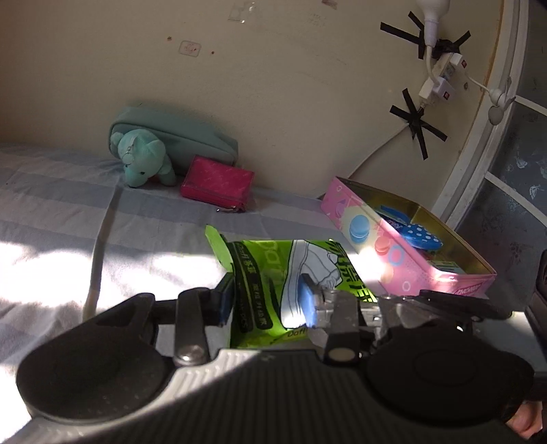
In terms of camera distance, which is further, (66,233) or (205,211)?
(205,211)

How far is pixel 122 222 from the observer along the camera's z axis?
241mm

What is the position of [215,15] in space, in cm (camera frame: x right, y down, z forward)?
(-7.7, -31.0, 28.4)

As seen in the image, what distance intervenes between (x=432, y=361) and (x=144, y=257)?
226 millimetres

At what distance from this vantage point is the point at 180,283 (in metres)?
0.204

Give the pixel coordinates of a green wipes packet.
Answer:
(291, 283)

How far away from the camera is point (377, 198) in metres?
0.527

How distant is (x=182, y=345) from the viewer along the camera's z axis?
0.212 feet

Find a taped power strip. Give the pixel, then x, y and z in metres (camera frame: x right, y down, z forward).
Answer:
(441, 72), at (0.362, -0.309, 0.364)

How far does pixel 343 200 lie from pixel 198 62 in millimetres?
326

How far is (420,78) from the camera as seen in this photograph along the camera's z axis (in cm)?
40.4

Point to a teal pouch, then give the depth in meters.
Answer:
(178, 133), 0.335 meters

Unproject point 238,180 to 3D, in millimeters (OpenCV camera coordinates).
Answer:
(-40, -58, 359)

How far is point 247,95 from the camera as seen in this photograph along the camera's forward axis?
1.229 ft

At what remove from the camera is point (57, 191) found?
0.777ft

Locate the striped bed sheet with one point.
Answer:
(51, 212)

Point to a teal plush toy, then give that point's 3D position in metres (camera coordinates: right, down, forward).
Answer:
[144,157], at (-0.149, -0.078, 0.279)

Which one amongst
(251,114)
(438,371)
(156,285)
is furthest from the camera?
(251,114)

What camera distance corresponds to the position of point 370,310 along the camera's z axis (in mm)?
86

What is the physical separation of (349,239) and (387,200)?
0.220 metres

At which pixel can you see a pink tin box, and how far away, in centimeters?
(403, 249), 27.9 centimeters

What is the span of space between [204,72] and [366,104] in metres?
0.301

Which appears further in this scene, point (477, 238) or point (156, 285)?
point (477, 238)
